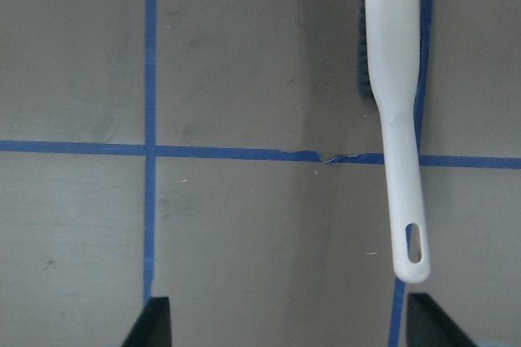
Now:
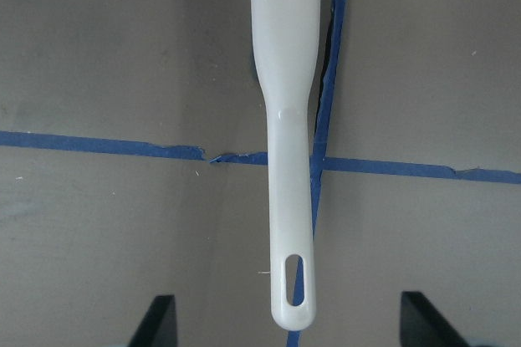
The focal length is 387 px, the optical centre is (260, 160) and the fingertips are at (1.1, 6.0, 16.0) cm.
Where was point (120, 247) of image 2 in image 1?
[257, 233]
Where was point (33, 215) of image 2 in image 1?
[192, 209]
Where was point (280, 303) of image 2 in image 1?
[402, 262]
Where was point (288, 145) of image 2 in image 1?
[400, 141]
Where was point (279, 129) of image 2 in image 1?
[393, 129]
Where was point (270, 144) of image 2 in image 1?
[385, 141]
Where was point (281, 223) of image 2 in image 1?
[400, 200]
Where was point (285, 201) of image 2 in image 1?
[401, 183]
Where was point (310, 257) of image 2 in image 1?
[424, 226]
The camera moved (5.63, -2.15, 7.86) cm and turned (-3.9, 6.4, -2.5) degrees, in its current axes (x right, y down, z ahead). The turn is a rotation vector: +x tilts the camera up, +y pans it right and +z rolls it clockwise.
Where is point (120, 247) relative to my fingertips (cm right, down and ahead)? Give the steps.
Match in image 1: (257, 233)
Lens distortion: small
Without the rotation = (257, 233) rotated by (3.9, -6.4, 2.5) degrees = (211, 205)
Disparity in x = 211 - 120 = 91 px
Pixels from centre = 211 - 260 = -49 px
Depth = (focal length * move right - pixels from centre * move ahead) / disparity = (387 * 5.63 - (-49) * 7.86) / 91 = (2178.81 - (-385.14)) / 91 = 2563.95 / 91 = 28.2 cm
Right of the camera = (x - centre x) * depth / focal length = (120 - 260) * 28.2 / 387 = -10.2 cm
Down from the camera = (y - centre y) * depth / focal length = (247 - 160) * 28.2 / 387 = 6.3 cm
From the fingertips = (right, down, depth) - fingertips = (-10.2, 6.3, 28.2) - (1.1, 6.0, 16.0) = (-11.3, 0.3, 12.2) cm
If I closed now, would that point be between the fingertips? no
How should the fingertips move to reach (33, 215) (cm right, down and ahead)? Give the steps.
Match in image 1: (192, 209)
Lens distortion: small
Without the rotation = (192, 209) rotated by (3.9, -6.4, 2.5) degrees = (145, 179)
Disparity in x = 145 - 33 = 112 px
Pixels from centre = 145 - 260 = -115 px
Depth = (focal length * move right - pixels from centre * move ahead) / disparity = (387 * 5.63 - (-115) * 7.86) / 112 = (2178.81 - (-903.9)) / 112 = 3082.71 / 112 = 27.5 cm
Right of the camera = (x - centre x) * depth / focal length = (33 - 260) * 27.5 / 387 = -16.1 cm
Down from the camera = (y - centre y) * depth / focal length = (215 - 160) * 27.5 / 387 = 3.9 cm
From the fingertips = (right, down, depth) - fingertips = (-16.1, 3.9, 27.5) - (1.1, 6.0, 16.0) = (-17.2, -2.1, 11.5) cm
If I closed now, would that point be between the fingertips? no
